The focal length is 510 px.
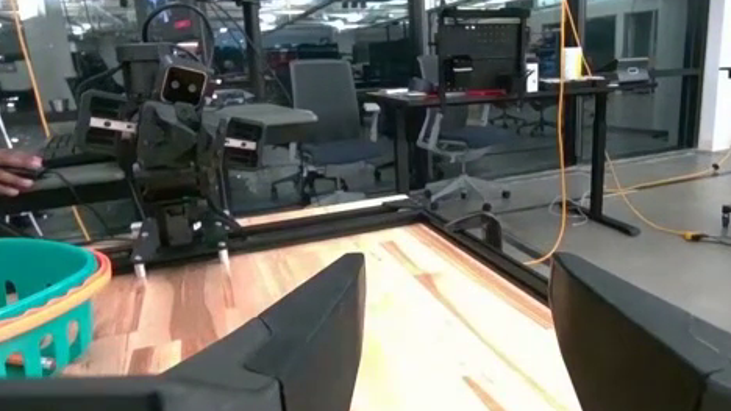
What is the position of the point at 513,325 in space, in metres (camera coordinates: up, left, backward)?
(-0.120, -0.148, -0.496)

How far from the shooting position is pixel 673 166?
4.005 meters

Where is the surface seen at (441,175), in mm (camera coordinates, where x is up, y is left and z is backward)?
(220, -568, -3696)

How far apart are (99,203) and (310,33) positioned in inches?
107.88

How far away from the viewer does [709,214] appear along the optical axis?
2.995 m

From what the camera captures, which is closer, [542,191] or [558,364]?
[558,364]

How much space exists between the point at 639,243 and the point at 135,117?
2.829 m

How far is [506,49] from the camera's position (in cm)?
233.2

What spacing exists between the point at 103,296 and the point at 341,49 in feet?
10.528

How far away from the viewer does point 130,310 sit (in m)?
0.602

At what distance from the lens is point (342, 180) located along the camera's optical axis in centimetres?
360.6

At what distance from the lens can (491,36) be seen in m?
2.290

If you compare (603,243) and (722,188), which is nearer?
(603,243)

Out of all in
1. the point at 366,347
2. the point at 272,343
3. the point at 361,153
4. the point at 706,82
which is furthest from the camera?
the point at 706,82

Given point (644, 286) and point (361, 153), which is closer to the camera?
point (644, 286)

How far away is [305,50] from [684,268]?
271.6 centimetres

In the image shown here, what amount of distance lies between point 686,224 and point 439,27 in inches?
77.58

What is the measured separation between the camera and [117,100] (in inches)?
21.04

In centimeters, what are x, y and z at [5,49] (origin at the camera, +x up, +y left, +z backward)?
(93.0, 212.3, -315.0)

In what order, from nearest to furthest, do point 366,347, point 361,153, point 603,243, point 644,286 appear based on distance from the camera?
point 366,347
point 644,286
point 603,243
point 361,153

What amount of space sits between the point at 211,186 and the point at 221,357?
2.235 feet

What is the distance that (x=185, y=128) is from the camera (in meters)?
0.550

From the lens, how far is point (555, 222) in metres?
3.171
